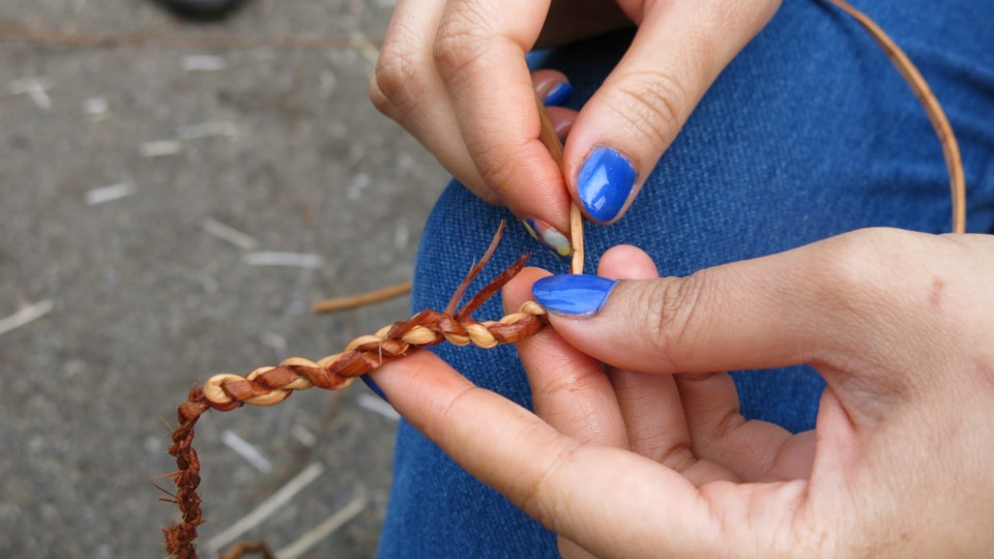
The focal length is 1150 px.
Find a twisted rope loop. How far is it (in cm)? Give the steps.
Pixel: (368, 357)
Endpoints: (206, 398), (542, 311)
Span in pixels = √((542 − 206)² + (398 − 311)²) = 347 px
Physical span ≈ 6.0 cm
Distance = focal length × physical span / span in pixels = 1150 × 6.0 / 347 = 19.9 cm
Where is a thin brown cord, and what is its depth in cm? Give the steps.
Pixel: (556, 156)
Endpoints: (535, 92), (581, 272)
Span in pixels = √((581 − 535)² + (272 − 92)²) = 186 px
Physical span ≈ 3.6 cm
Distance = focal length × physical span / span in pixels = 1150 × 3.6 / 186 = 22.3 cm
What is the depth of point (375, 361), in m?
0.20
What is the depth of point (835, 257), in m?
0.18
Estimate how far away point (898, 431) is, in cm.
17.7
